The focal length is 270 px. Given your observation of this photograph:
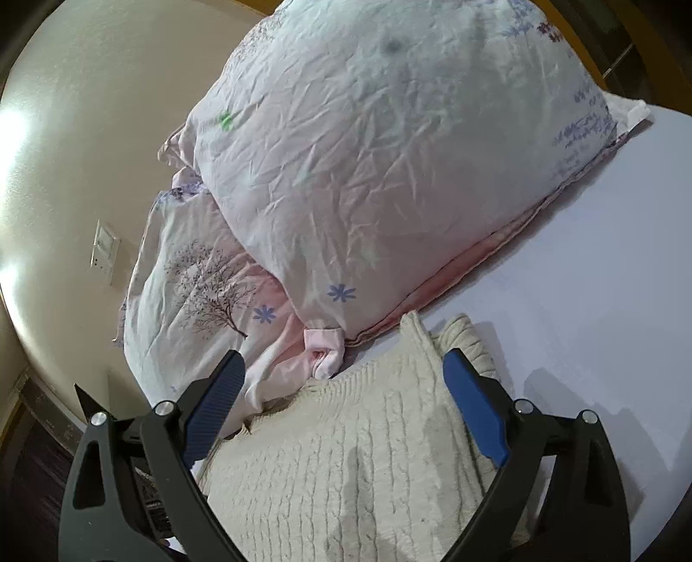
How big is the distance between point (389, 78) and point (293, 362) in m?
0.286

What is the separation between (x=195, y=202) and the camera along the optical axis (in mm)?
300

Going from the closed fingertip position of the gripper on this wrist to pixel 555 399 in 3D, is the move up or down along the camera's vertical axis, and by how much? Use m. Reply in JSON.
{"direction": "down", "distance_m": 0.025}

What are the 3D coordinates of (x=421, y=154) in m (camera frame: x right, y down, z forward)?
(0.048, -0.077, 0.138)

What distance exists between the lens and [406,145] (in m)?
0.137

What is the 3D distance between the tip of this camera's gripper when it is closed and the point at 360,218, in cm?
9.5

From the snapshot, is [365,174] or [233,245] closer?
[365,174]

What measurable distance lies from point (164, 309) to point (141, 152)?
1.101ft

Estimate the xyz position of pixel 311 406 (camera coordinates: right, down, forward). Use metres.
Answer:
(-0.032, 0.132, 0.266)

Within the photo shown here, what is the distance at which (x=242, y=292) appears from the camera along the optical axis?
28.2 cm

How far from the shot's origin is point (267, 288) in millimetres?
285

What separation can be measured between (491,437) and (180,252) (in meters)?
0.353

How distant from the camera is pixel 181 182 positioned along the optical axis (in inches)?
12.96

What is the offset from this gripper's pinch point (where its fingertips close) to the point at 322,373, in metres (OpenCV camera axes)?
(-0.020, 0.059, 0.143)

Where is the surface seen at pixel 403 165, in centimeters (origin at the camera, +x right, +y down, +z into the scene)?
(3.8, -7.1, 14.5)

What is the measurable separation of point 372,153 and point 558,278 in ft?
0.495

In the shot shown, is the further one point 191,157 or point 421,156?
point 191,157

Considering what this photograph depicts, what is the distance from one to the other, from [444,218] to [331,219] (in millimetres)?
80

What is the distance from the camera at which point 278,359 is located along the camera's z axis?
0.292 metres

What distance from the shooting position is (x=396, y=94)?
0.391ft

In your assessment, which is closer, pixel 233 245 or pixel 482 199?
pixel 482 199

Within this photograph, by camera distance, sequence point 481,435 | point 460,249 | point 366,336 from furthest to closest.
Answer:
point 366,336 > point 460,249 > point 481,435

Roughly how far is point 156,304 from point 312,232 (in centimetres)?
27.4

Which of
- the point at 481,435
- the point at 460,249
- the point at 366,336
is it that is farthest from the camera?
the point at 366,336

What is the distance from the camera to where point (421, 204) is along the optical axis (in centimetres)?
15.9

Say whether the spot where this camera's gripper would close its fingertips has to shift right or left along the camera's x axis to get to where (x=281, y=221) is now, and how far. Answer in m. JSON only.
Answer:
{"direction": "left", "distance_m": 0.049}

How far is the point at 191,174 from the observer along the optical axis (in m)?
0.331
